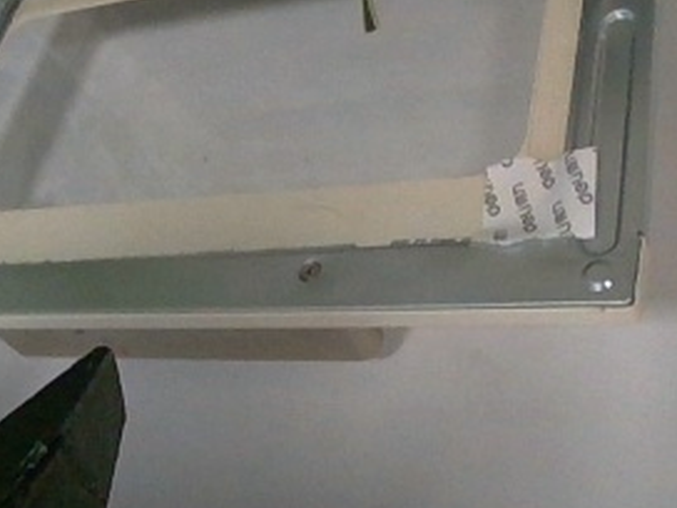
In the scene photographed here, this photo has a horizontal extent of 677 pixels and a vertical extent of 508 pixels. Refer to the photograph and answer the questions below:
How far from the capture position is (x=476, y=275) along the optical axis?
22.7 cm

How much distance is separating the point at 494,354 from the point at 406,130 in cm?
8.5

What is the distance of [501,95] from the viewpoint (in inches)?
11.85

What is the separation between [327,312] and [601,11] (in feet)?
0.342

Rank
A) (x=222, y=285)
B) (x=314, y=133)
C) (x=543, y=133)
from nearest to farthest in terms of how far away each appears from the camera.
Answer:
(x=543, y=133) → (x=222, y=285) → (x=314, y=133)

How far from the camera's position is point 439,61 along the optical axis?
1.050ft

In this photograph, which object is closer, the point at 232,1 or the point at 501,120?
the point at 501,120

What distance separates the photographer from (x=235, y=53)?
0.369m

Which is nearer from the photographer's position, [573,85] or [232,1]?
[573,85]

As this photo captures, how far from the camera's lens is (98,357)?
100mm

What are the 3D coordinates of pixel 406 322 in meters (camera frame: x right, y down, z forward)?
(0.016, 0.016, 0.234)

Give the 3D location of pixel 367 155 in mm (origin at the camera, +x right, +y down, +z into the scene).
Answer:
(9, -31, 314)

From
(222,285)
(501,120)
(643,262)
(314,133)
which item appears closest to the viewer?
(643,262)

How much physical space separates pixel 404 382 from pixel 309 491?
1.46 inches

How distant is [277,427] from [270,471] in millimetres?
12

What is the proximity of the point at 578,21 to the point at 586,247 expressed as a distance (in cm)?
6.9

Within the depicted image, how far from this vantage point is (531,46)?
0.305m

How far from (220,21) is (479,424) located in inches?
7.95

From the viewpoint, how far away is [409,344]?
27.4 cm

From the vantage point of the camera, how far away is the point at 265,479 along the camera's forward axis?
275mm

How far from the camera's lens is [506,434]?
0.249m

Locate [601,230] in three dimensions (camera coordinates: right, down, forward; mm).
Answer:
(58, -5, 216)

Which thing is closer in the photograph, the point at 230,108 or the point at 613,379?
the point at 613,379
